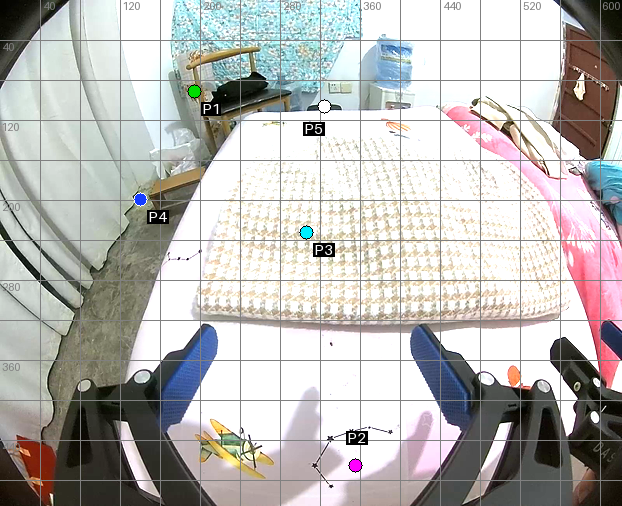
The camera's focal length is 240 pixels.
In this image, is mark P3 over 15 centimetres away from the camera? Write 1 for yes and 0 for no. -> 1
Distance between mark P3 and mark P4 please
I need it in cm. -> 150.5 centimetres
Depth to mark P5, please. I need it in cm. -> 135.7 centimetres
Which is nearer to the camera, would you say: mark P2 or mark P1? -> mark P2
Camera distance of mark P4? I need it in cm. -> 120.4 centimetres
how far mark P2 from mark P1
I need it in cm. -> 180.7 centimetres
